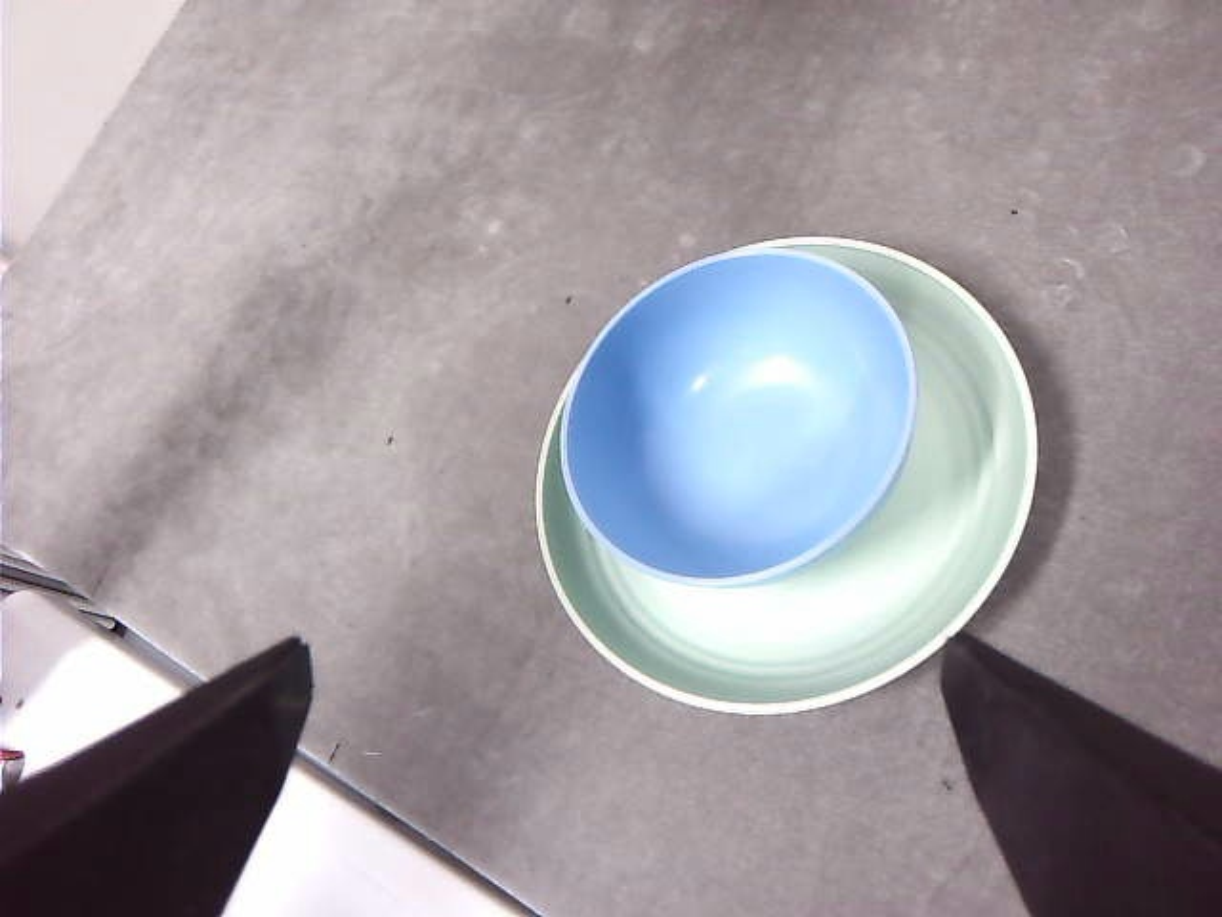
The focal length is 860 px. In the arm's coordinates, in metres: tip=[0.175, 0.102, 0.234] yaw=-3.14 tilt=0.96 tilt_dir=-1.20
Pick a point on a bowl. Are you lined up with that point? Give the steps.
Bowl: at (736, 417)
Where the gripper would land if lowered vertically: (912, 816)
Offset right in the picture ≈ -0.049 m
Offset up in the picture ≈ 0.161 m
Picture right, in the arm's axes = (cos(yaw), sin(yaw)) = (cos(-3.14), sin(-3.14)) = (-1.000, -0.002)
Picture up, in the arm's axes = (-sin(yaw), cos(yaw)) = (0.002, -1.000)
Move = offset right × picture right + offset up × picture up = -0.049 × (-1.000, -0.002) + 0.161 × (0.002, -1.000) = (0.049, -0.161) m
Target = tip + move = (0.175, 0.102) + (0.049, -0.161) = (0.224, -0.059) m
Distance to move = √(0.049² + (-0.161)²) = 0.168 m
Lined up (within 0.02 m)? 0.168 ≥ 0.02, so no
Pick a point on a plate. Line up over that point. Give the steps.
Plate: at (955, 516)
Where the gripper would land if lowered vertically: (912, 816)
Offset right in the picture ≈ 0.032 m
Offset up in the picture ≈ 0.101 m
Picture right, in the arm's axes = (cos(yaw), sin(yaw)) = (cos(-3.14), sin(-3.14)) = (-1.000, -0.002)
Picture up, in the arm's axes = (-sin(yaw), cos(yaw)) = (0.002, -1.000)
Move = offset right × picture right + offset up × picture up = 0.032 × (-1.000, -0.002) + 0.101 × (0.002, -1.000) = (-0.032, -0.101) m
Target = tip + move = (0.175, 0.102) + (-0.032, -0.101) = (0.143, 0.001) m
Distance to move = √((-0.032)² + (-0.101)²) = 0.106 m
Lined up before moving (within 0.02 m)? 0.106 ≥ 0.02, so no
